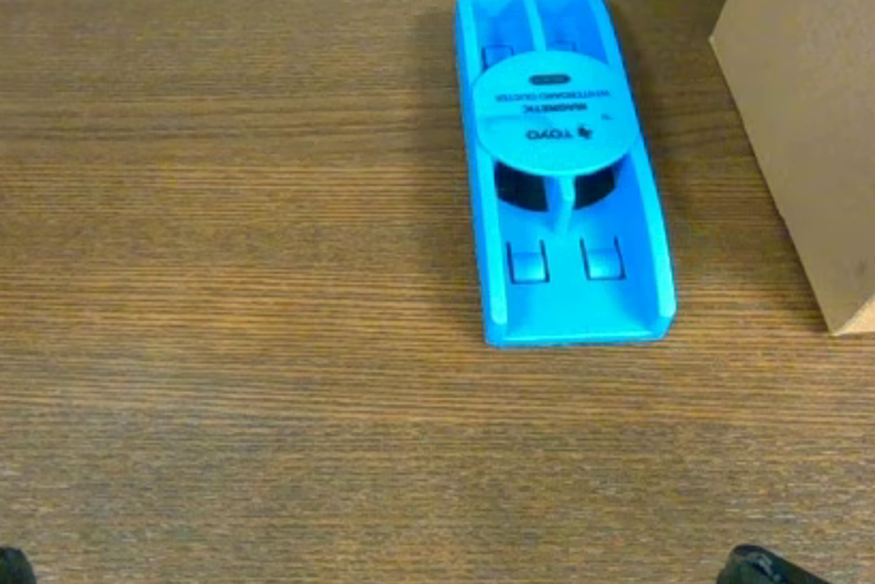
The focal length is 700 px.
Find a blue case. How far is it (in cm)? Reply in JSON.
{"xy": [576, 270], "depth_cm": 20.6}
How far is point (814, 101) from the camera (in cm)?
20.1
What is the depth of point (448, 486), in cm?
18.7
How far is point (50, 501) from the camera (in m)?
0.189
